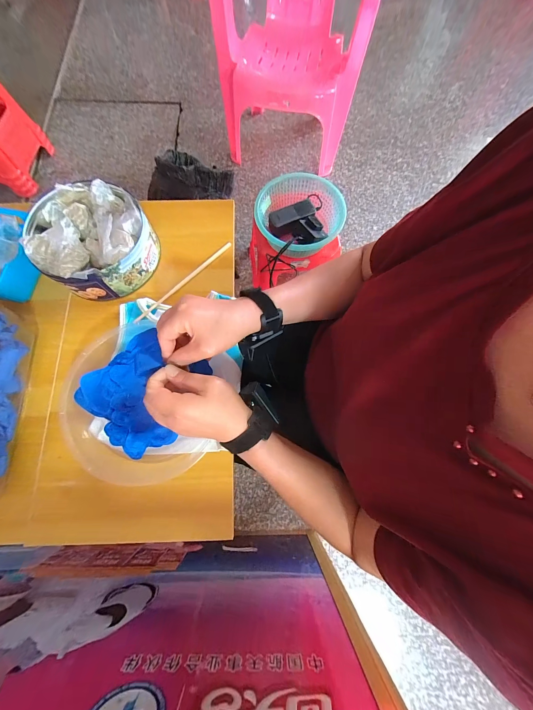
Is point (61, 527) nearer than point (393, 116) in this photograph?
Yes

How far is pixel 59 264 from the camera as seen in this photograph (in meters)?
0.389

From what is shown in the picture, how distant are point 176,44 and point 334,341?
171.4 cm

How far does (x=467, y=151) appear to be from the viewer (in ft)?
3.681

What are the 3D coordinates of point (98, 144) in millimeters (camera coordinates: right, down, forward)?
(-710, -887, 1084)

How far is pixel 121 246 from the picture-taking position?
1.251 ft

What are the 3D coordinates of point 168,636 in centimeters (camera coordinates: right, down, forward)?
(-15.2, 43.8, 40.1)

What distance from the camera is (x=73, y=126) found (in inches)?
42.65

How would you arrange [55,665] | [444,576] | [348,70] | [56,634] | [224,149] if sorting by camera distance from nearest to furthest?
[444,576]
[55,665]
[56,634]
[348,70]
[224,149]

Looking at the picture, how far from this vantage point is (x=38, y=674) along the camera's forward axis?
0.337 meters

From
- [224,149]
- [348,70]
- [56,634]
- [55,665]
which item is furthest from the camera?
[224,149]

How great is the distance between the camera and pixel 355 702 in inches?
11.99

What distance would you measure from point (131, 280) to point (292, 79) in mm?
940

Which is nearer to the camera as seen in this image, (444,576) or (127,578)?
(444,576)

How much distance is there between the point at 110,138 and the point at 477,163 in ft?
4.760

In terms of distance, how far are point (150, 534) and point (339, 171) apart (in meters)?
1.366

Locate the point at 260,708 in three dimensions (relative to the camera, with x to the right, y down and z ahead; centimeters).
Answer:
(-0.7, 41.3, 30.0)

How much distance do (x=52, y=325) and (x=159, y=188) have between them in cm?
59.1

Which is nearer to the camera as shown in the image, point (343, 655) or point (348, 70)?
point (343, 655)

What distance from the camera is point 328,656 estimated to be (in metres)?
0.367

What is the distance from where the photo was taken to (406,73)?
1214mm

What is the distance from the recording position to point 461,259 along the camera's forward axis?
0.688 feet

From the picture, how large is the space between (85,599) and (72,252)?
2.039 feet
